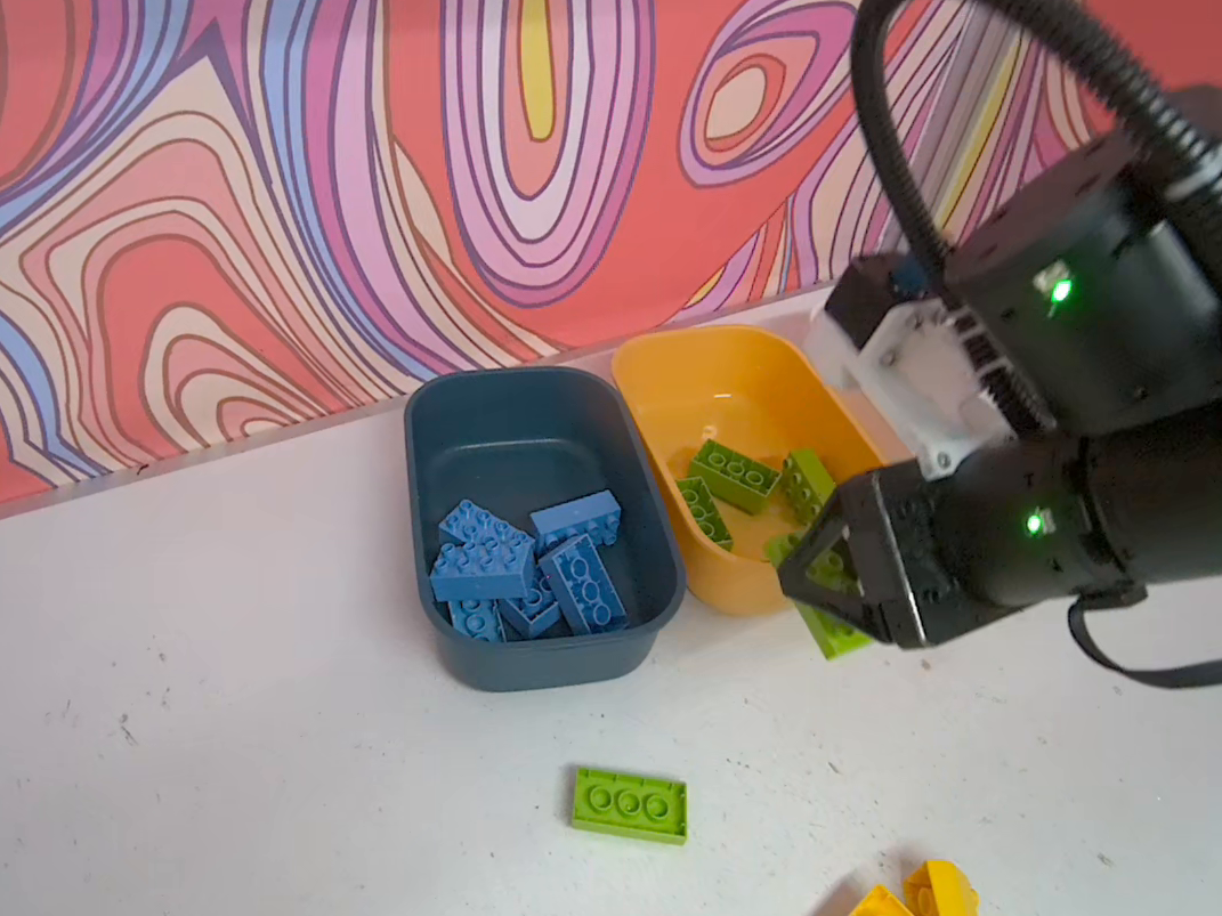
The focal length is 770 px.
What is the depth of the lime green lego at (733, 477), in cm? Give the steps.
Actual span ≈ 6.3 cm
Opposite edges: (694, 458), (769, 496)
Span in pixels = √((769 − 694)² + (496 − 458)²) = 84 px
Distance from the camera = focal length × actual span / span in pixels = 770 × 6.3 / 84 = 57.8 cm
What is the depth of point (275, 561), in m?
0.548
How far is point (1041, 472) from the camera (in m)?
0.258
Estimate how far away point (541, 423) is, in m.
0.624
